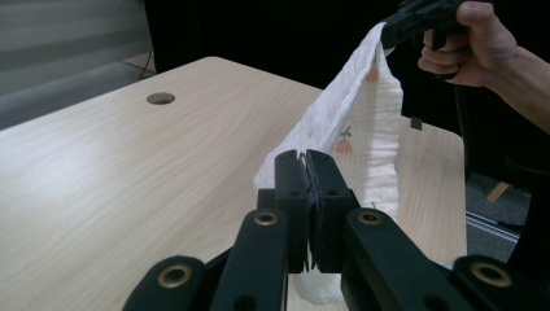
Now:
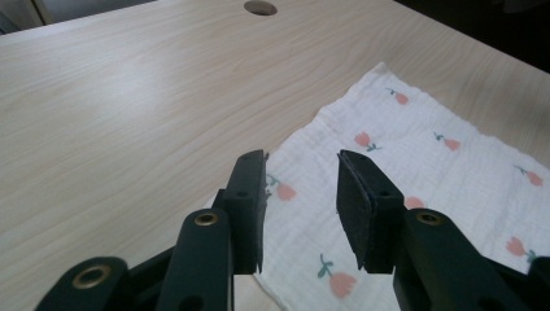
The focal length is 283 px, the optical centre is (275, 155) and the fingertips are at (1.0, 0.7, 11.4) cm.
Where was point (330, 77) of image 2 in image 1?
[215, 143]
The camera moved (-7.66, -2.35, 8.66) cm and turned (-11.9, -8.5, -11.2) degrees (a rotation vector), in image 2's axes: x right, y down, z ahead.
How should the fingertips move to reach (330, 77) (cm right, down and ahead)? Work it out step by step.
Same point in image 1: (215, 143)
Lens distortion: small
Without the rotation = (215, 143) rotated by (11.9, 8.5, 11.2) degrees = (266, 76)
Disparity in x = 266 - 330 = -64 px
Pixels from centre = 266 - 275 = -9 px
Depth = (focal length * move right - pixels from centre * move ahead) / disparity = (283 * (-7.66) - (-9) * 8.66) / (-64) = (-2167.78 - (-77.94)) / (-64) = -2089.84 / (-64) = 32.7 cm
Right of the camera ≈ 6.4 cm
Down from the camera ≈ -9.2 cm
From the fingertips = (right, down, depth) - fingertips = (6.4, -9.2, 32.7) - (1.0, 0.7, 11.4) = (5.4, -9.9, 21.3) cm
Between the fingers? no
